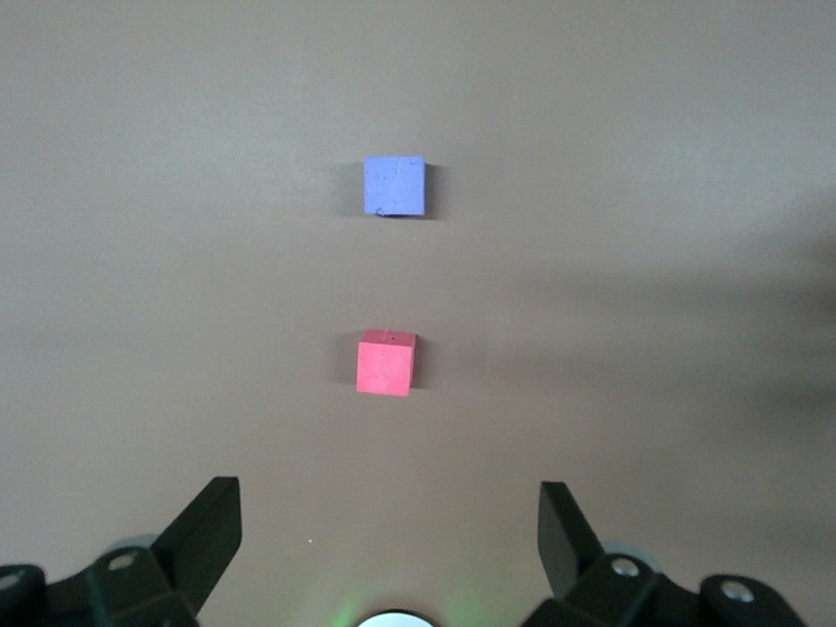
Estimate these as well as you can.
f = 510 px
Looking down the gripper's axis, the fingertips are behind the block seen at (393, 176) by 37.7 cm.
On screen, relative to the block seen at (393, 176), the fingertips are lower.
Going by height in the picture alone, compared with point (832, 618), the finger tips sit higher.
